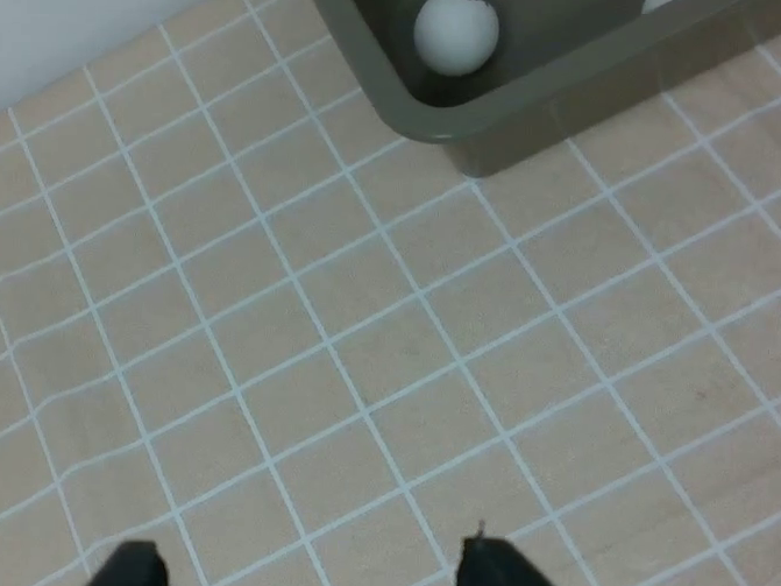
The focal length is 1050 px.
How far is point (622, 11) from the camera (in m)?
0.510
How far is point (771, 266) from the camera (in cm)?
44.7
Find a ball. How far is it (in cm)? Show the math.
Location: (454, 21)
Edges: (420, 10), (489, 55)
Apparent span = √((489 - 420)² + (55 - 10)²) = 82 px
True span ≈ 3.9 cm
Distance from the camera = focal length × true span / apparent span = 1050 × 3.9 / 82 = 49.9 cm
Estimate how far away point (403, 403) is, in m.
0.464
